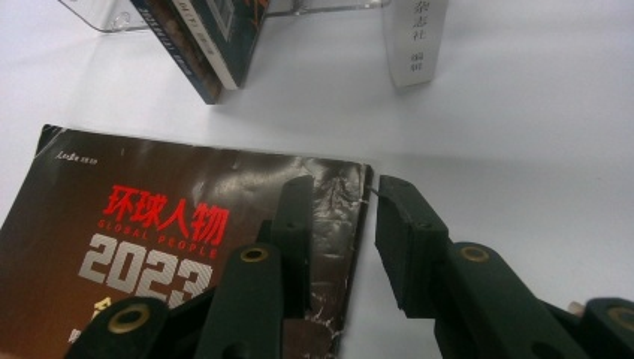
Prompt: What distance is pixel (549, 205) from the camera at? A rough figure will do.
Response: 12 centimeters

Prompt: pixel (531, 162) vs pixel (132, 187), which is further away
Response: pixel (132, 187)

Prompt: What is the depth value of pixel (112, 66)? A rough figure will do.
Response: 22 centimeters

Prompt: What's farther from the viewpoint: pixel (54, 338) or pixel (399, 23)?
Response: pixel (54, 338)

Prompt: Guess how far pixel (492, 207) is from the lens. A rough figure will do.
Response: 12 centimeters

